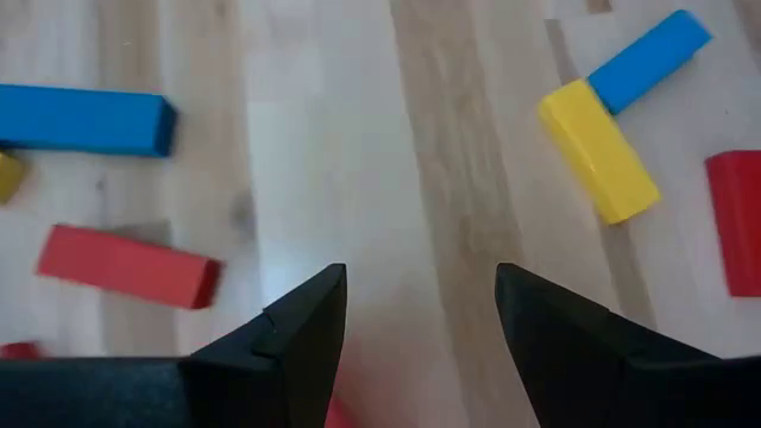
Prompt: Which way does the red block seen at [93, 257] slide in the picture if it's pulled toward the yellow block seen at [601, 156], left or right?
Response: right

Prompt: Which way, right or left in the camera view, would the yellow block seen at [601, 156] need to slide to close the horizontal gap with the red block seen at [93, 257]?
Response: left

Prompt: In top-left-origin pixel coordinates, is the y of the red block seen at [93, 257] minus the y of the yellow block seen at [601, 156] negative or positive?
Response: positive

Prompt: Measuring in pixels up from the bottom edge of the photo, is the blue block seen at [667, 46] at a lesser height than the yellow block seen at [601, 156]?
Response: no

